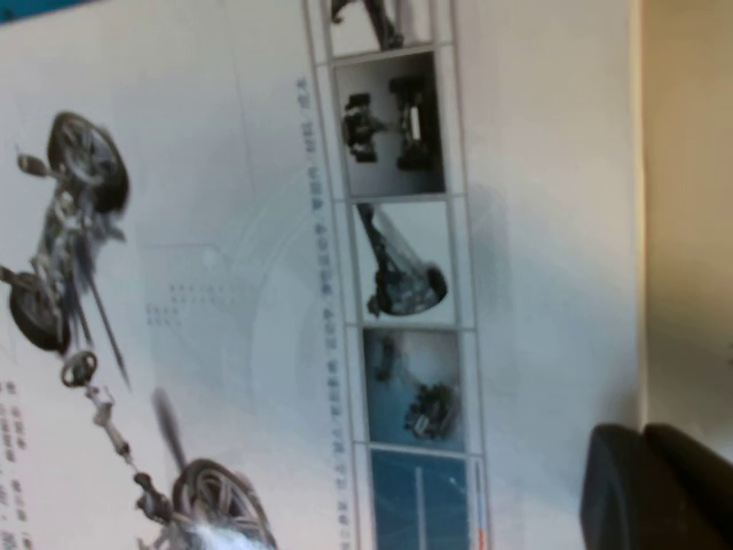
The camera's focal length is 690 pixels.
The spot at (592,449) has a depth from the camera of 11.5 cm.
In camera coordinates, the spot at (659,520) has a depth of 8.4 cm.
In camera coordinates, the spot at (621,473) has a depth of 9.8 cm.
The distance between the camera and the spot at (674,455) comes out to 10.1 cm.
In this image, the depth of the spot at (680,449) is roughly 10.3 cm.
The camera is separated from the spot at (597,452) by 11.2 cm.
